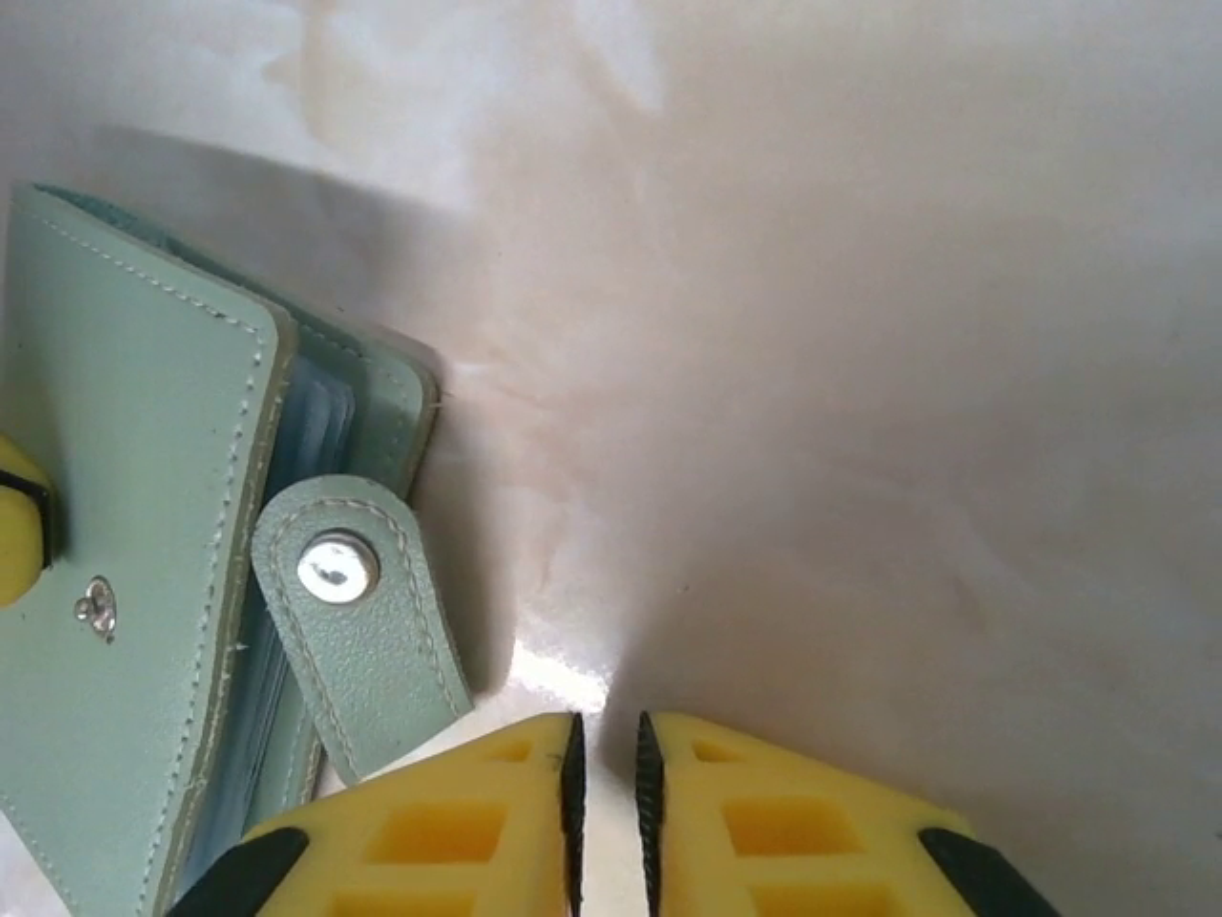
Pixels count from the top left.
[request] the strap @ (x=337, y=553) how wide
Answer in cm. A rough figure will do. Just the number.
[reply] 2
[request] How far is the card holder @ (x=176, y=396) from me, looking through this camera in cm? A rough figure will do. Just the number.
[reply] 9
